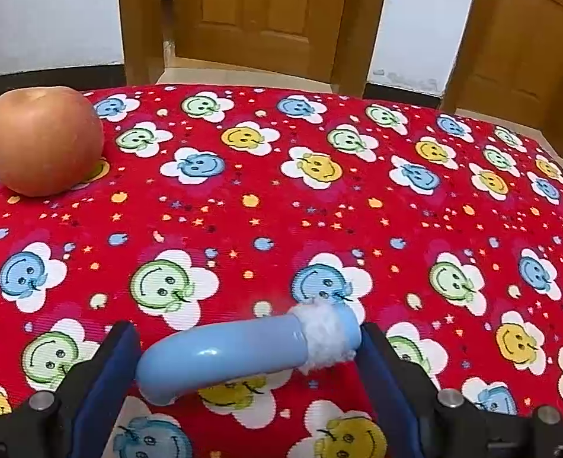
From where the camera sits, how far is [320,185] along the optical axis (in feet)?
0.706

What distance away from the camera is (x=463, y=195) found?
23.1 cm

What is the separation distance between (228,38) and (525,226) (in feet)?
5.288

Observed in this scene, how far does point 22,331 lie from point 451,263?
0.715 ft

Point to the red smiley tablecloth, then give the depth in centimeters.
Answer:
(255, 207), 19.6 centimeters

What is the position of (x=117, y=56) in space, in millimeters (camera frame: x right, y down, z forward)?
(-652, -706, 1254)

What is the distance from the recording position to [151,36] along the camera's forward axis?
1299 millimetres

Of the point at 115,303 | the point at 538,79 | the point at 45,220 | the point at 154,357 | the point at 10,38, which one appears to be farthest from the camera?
the point at 538,79

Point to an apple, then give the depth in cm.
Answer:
(41, 141), 15.9 cm

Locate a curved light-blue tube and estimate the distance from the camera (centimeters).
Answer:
(230, 358), 9.4 centimeters

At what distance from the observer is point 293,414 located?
0.125 m

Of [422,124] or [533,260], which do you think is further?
[422,124]

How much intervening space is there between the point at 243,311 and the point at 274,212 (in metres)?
0.063

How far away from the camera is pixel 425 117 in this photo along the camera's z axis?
301 mm

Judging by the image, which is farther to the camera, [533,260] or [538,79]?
[538,79]

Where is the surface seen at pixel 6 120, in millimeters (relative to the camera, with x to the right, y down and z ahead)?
(-147, -60, 150)

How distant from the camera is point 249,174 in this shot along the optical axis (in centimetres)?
21.5

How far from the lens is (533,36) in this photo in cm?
130.8

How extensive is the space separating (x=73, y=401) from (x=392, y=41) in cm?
146.5

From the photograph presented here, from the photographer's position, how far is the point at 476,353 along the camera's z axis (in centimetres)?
14.9
